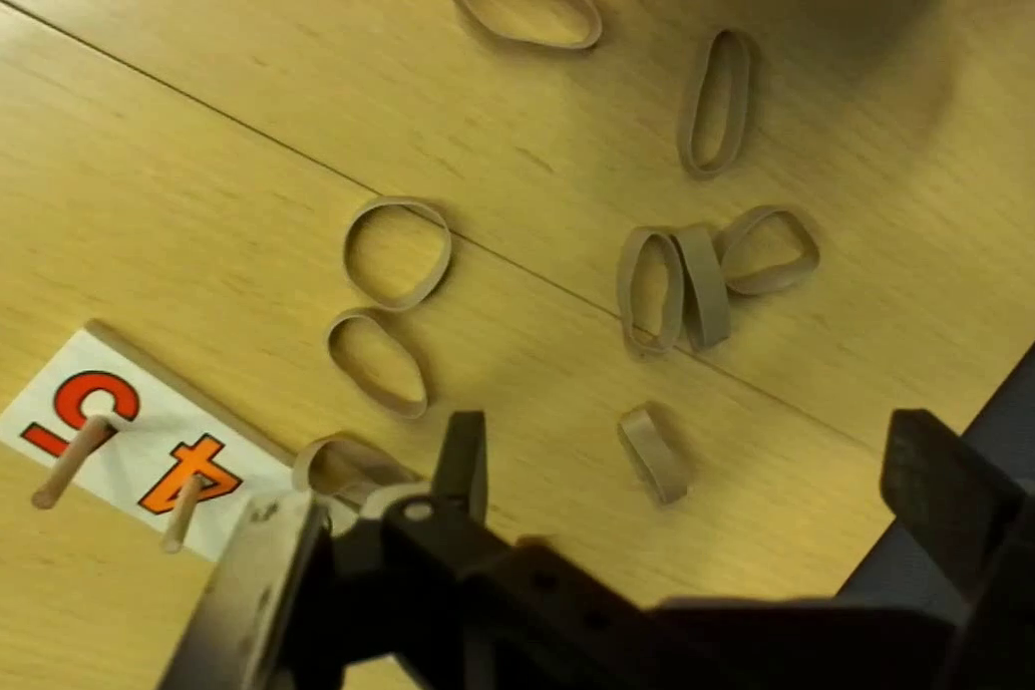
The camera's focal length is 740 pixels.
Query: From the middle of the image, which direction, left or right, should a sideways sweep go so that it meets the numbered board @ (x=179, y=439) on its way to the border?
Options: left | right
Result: left
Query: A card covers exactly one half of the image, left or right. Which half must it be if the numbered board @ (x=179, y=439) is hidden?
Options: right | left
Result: left
